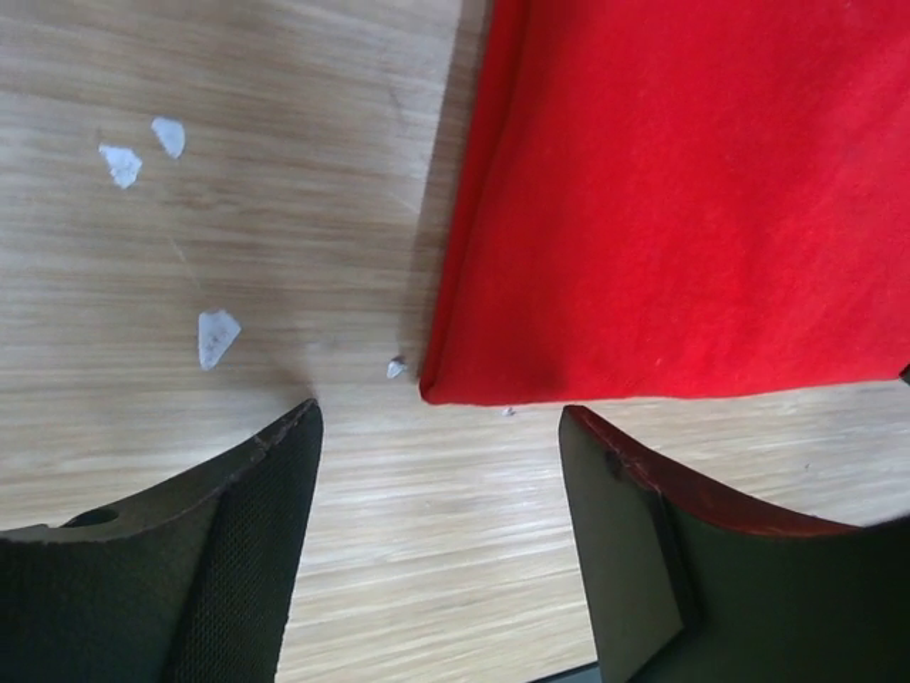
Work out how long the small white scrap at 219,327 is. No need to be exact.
1 cm
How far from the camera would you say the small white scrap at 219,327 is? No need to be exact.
13 cm
